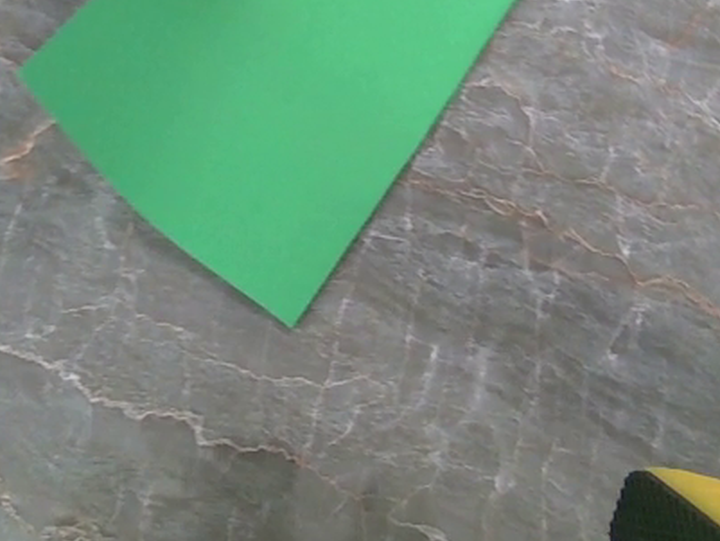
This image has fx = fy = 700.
Which horizontal and vertical shift centers the end effector on the green sheet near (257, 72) in inches?
=> Left: 0.2in, up: 1.1in
how far forward must the claw go to be level with the green sheet
Report lengths in inches.
=> About 5.0in
